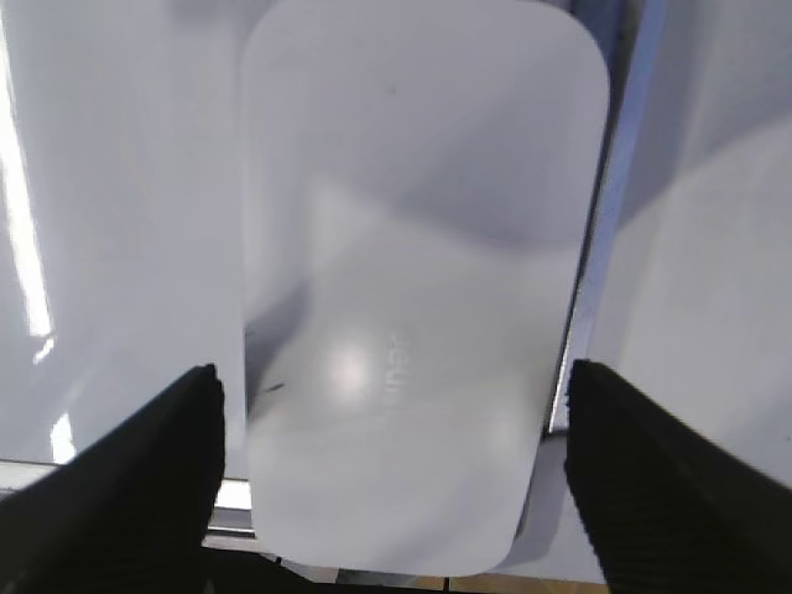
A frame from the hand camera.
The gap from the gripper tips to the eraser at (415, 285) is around 26 millimetres.
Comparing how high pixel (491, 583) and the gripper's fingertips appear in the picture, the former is lower.
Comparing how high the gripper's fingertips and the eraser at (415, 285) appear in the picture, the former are lower.
